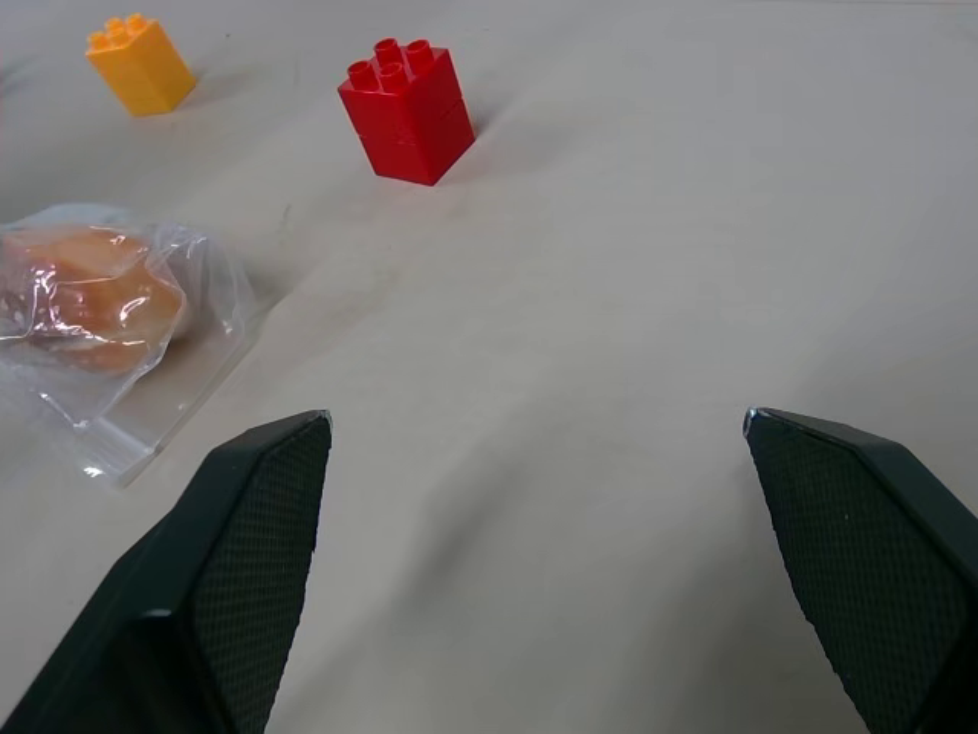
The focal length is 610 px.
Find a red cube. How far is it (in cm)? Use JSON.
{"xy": [405, 110], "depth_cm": 20.8}
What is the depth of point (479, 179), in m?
0.219
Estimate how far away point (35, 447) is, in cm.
18.8
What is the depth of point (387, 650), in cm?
12.0
